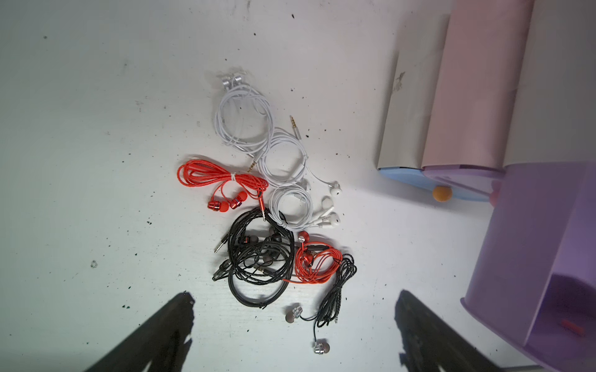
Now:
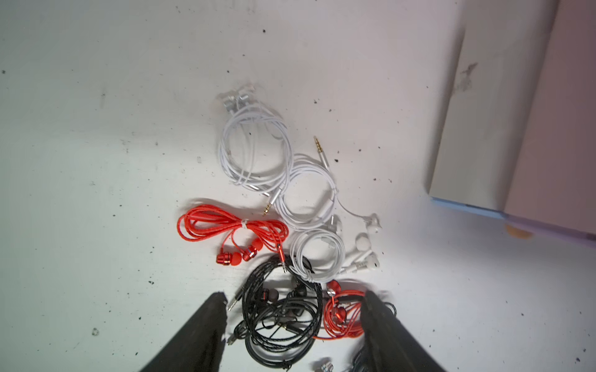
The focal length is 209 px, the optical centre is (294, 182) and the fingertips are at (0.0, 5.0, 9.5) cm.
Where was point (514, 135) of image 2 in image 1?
[425, 114]
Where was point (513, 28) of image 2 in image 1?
[423, 48]
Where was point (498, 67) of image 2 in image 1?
[416, 73]
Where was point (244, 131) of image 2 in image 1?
[236, 105]
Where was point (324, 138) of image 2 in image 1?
[298, 117]
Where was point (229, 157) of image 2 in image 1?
[223, 124]
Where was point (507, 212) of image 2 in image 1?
[422, 166]
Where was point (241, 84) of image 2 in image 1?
[235, 70]
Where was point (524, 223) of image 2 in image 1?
[431, 169]
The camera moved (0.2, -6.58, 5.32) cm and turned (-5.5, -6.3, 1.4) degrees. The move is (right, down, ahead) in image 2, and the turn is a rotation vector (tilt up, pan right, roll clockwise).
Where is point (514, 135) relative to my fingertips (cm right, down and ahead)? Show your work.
Match in image 1: (425, 114)
Lens distortion: small, but non-square pixels can throw off triangulation
Depth by eye ≈ 16.6 cm
Right of the camera ≈ 17.6 cm
Down from the camera ≈ -3.6 cm
From the fingertips = (right, down, depth) - fingertips = (17.6, -3.6, 16.6) - (0.0, 5.0, 9.5) = (17.6, -8.6, 7.1) cm
Between the fingers? no
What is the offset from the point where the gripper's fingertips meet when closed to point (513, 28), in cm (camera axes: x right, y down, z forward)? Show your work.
Match in image 1: (423, 48)
Lens distortion: small
With the camera's turn undone = (423, 48) rotated by (5.5, 6.3, -1.4) degrees = (465, 1)
Parallax in x = 465 - 513 = -48 px
Pixels from centre = 465 - 294 = 171 px
Depth = (focal length * move right - pixels from centre * move ahead) / parallax = (209 * 0.2 - 171 * 5.32) / (-48) = (41.8 - 909.72) / (-48) = -867.92 / (-48) = 18.1 cm
Right of the camera ≈ 19.1 cm
Down from the camera ≈ -12.5 cm
From the fingertips = (right, down, depth) - fingertips = (19.1, -12.5, 18.1) - (0.0, 5.0, 9.5) = (19.1, -17.5, 8.6) cm
Between the fingers? no
